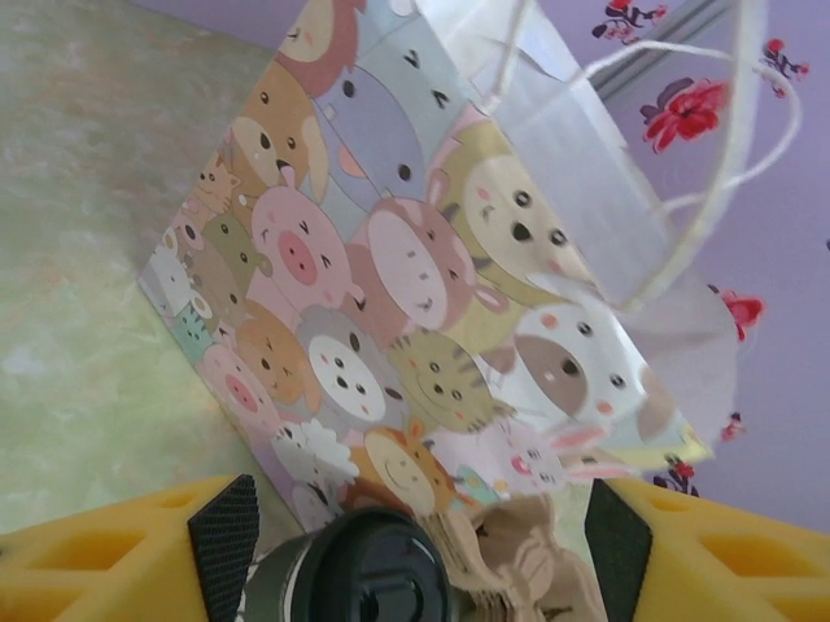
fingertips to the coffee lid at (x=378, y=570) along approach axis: 7.6cm
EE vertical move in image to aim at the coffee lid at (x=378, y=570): Down
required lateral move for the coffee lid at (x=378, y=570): Left
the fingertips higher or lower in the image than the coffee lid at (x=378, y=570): Higher
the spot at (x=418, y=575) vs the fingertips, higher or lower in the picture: Lower
